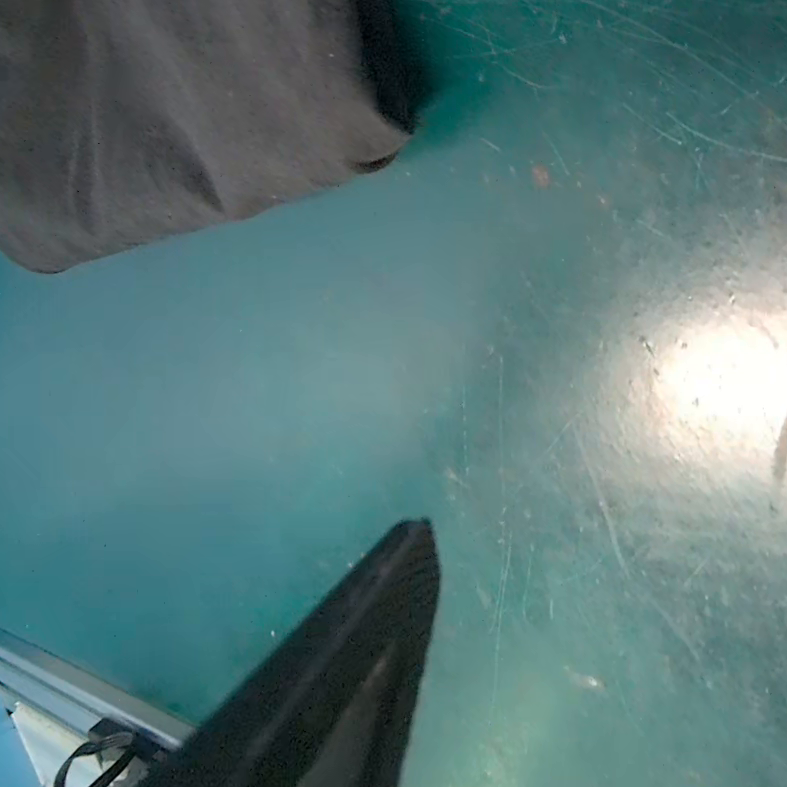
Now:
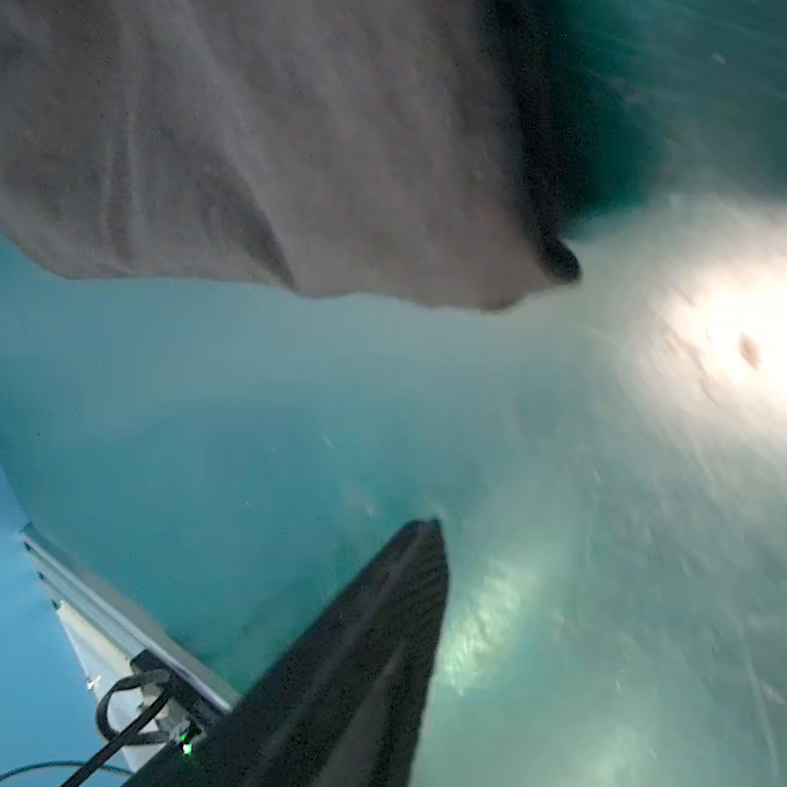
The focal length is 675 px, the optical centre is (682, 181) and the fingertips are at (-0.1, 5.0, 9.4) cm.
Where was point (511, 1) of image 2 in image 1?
out of view
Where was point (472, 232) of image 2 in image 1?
[329, 97]
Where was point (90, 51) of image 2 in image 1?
[62, 62]
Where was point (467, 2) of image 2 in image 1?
out of view
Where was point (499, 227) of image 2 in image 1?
[347, 89]
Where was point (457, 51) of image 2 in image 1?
out of view
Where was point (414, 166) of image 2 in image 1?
[289, 60]
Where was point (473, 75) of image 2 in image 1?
out of view
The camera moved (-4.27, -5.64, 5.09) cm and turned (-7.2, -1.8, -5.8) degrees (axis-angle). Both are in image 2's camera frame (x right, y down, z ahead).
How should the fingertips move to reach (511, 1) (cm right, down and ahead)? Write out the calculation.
Match in image 1: out of view, so can't triangulate
Estimated depth ≈ 12.2 cm
Right of the camera ≈ -3.1 cm
Down from the camera ≈ -3.0 cm
Offset = (right, down, depth) - fingertips = (-3.1, -3.0, 12.2) - (-0.1, 5.0, 9.4) = (-3.0, -8.0, 2.8) cm
Would closing now pinch that exact spot? no
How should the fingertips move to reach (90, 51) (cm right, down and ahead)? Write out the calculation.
Match in image 1: (62, 62)
Lens distortion: small
Without the rotation = (62, 62) rotated by (7.2, 1.8, 5.8) degrees = (98, -86)
Parallax in y = -86 - 51 = -137 px
Pixels from centre = -86 - 181 = -267 px
Depth = (focal length · move down - pixels from centre · move ahead) / parallax = (675 · (-5.64) - (-267) · 5.09) / (-137) = (-3807 - (-1359.03)) / (-137) = -2447.97 / (-137) = 17.9 cm
Right of the camera ≈ -15.8 cm
Down from the camera ≈ -3.2 cm
Offset = (right, down, depth) - fingertips = (-15.8, -3.2, 17.9) - (-0.1, 5.0, 9.4) = (-15.7, -8.2, 8.5) cm
Would closing now pinch that exact spot? no
